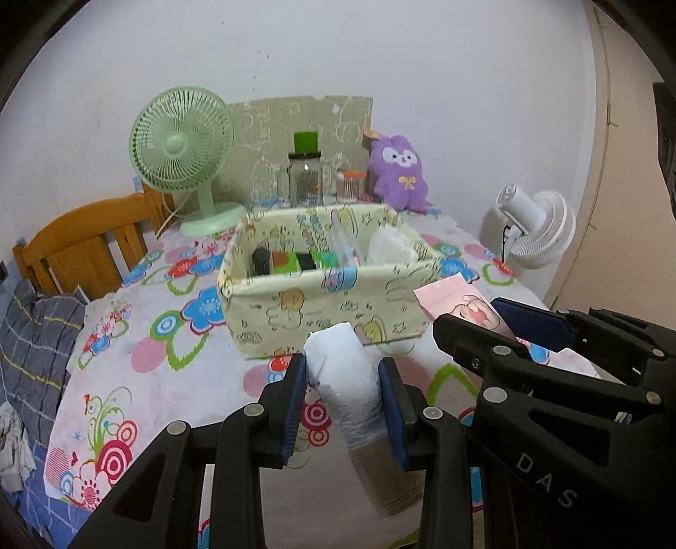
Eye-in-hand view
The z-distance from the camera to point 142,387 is 8.3 in.
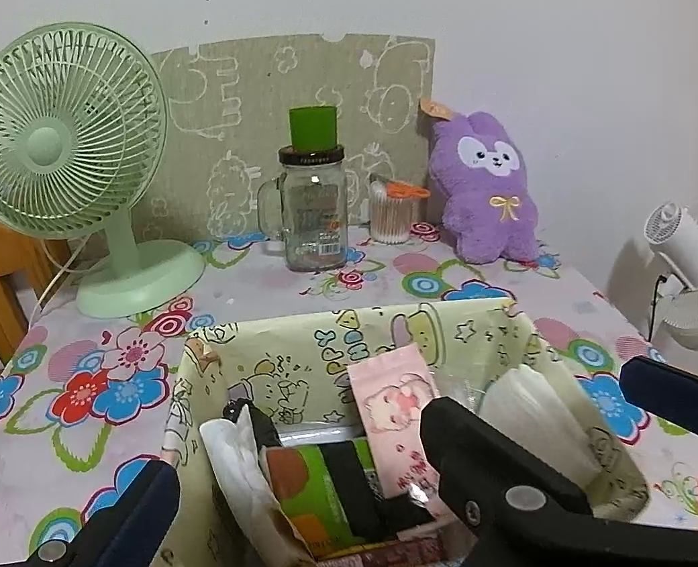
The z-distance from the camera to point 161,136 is 13.3 in.
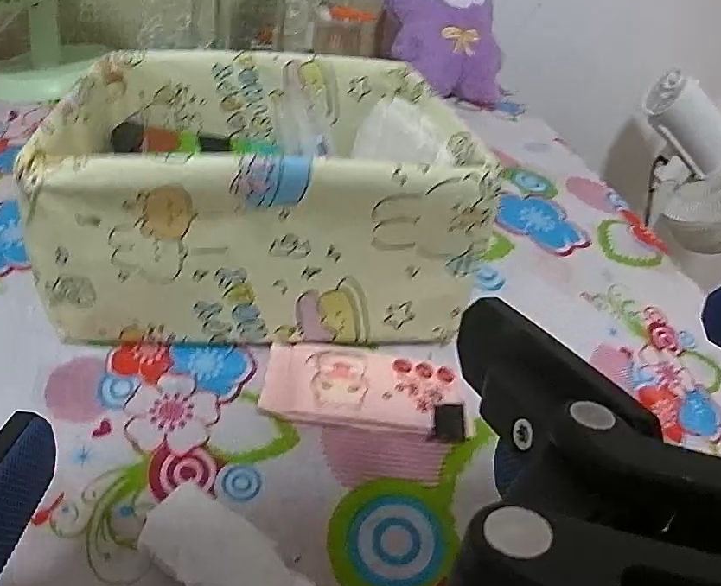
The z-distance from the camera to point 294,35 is 25.2 in.
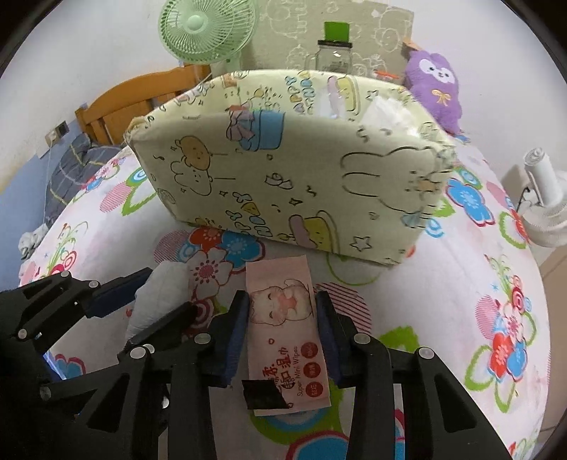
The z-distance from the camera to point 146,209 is 7.9 in.
